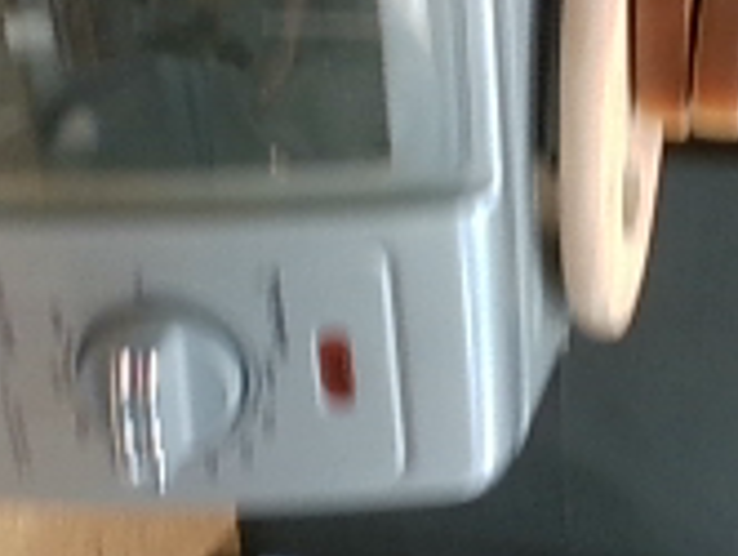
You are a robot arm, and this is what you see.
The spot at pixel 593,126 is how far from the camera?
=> approximately 0.298m
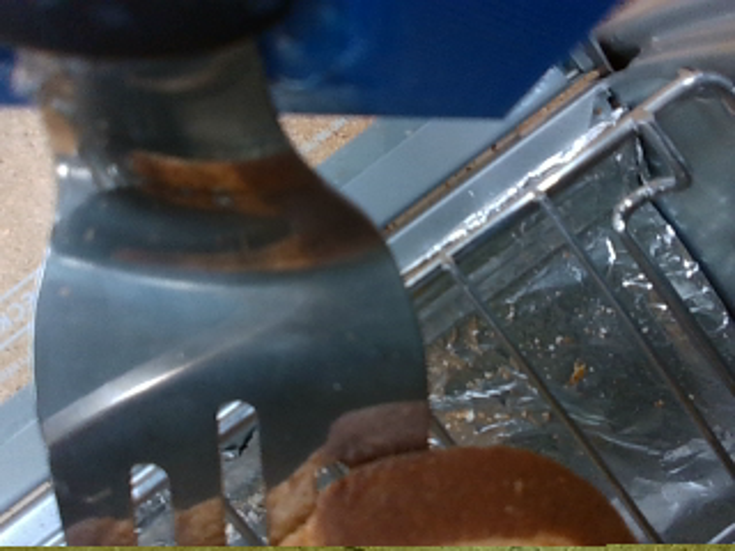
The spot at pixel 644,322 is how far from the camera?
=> approximately 0.182m
